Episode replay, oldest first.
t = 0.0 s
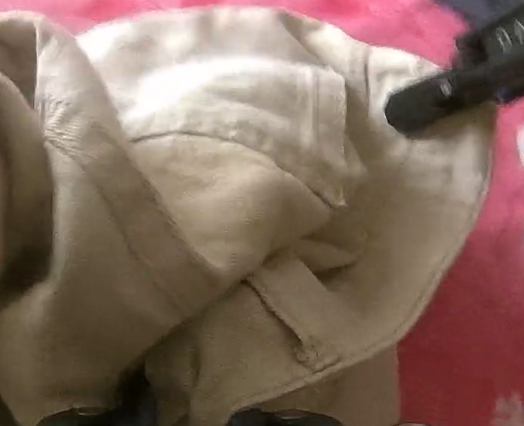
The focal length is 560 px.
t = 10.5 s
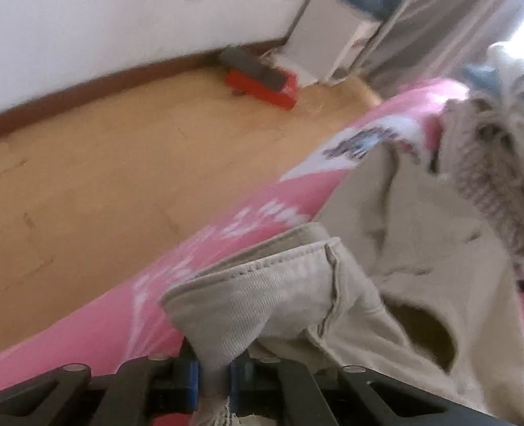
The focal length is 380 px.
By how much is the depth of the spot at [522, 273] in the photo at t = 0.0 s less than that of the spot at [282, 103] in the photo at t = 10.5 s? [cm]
93.1
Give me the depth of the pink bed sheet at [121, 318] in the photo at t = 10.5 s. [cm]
19.7
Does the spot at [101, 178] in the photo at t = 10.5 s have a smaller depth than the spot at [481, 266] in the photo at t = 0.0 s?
Nope
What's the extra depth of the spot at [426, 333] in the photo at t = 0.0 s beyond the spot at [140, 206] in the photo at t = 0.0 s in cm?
14.2
